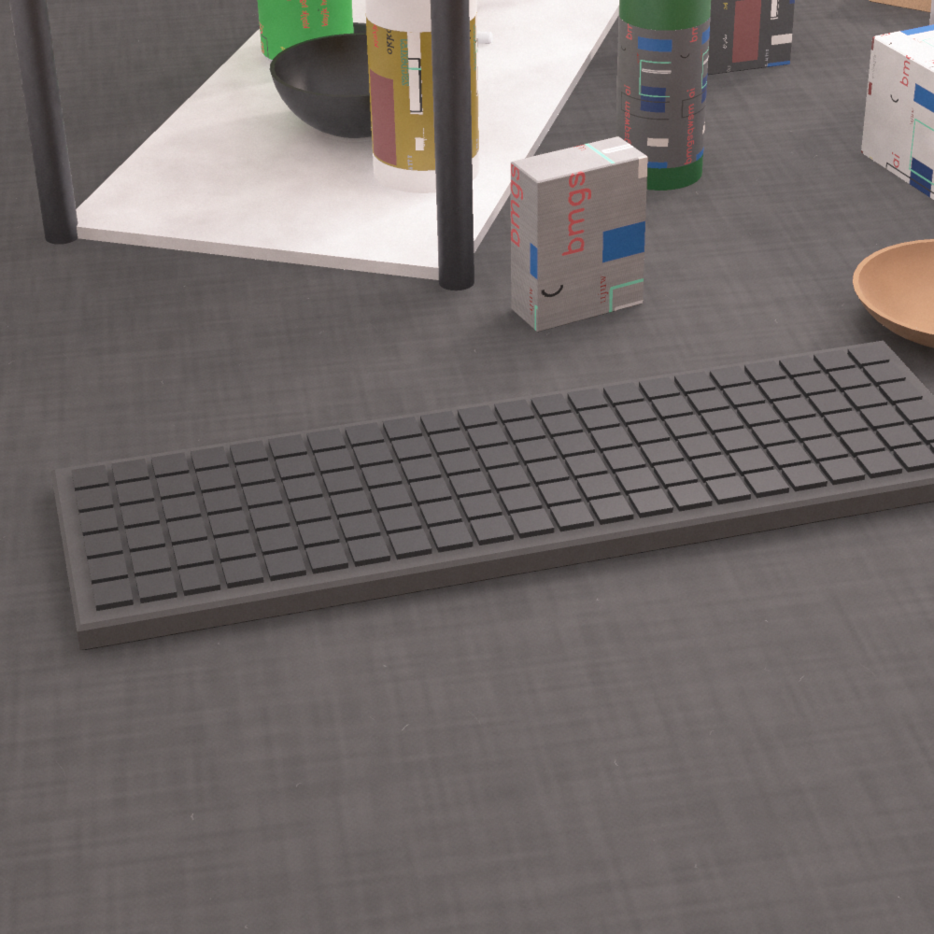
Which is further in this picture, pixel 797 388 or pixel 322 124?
pixel 322 124

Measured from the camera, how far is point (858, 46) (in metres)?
1.414

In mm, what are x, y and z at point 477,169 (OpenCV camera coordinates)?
(7, -185, 1222)

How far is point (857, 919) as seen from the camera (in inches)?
27.82

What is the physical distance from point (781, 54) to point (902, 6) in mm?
154

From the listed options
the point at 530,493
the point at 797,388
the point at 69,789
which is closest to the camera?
the point at 69,789

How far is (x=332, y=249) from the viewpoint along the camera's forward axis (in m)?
1.142

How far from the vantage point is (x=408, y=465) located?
932 millimetres

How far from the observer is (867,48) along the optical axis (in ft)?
4.629

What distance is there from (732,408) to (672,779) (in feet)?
0.852

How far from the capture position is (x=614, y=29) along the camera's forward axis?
4.762 feet

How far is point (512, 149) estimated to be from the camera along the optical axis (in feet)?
4.118

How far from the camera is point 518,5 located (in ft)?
4.841

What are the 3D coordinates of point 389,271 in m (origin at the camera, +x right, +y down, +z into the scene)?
(-0.045, -0.113, 1.131)

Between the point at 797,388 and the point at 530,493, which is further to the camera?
the point at 797,388

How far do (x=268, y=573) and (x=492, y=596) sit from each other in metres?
0.100

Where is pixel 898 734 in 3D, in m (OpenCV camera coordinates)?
(0.173, 0.108, 0.790)

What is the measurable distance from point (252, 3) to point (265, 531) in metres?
0.738

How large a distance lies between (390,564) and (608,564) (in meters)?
0.100

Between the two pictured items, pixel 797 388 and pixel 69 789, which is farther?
pixel 797 388

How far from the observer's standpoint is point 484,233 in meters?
1.169

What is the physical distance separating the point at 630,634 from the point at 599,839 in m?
0.126

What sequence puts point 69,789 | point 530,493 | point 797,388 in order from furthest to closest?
point 797,388 > point 530,493 > point 69,789
